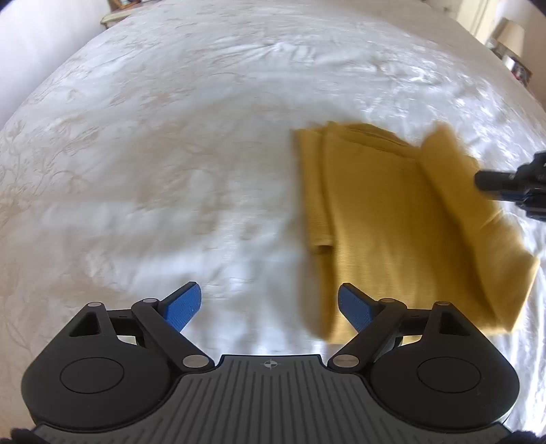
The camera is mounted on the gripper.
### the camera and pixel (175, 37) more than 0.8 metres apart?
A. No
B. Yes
A

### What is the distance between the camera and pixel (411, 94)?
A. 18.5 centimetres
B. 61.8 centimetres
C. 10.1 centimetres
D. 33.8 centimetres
D

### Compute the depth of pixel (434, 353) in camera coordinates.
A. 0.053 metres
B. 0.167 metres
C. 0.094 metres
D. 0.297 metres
A

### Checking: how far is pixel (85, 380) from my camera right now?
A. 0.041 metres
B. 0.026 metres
A

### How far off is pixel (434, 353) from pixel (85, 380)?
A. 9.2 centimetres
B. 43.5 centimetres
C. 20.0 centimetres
A

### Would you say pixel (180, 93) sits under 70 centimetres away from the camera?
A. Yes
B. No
A

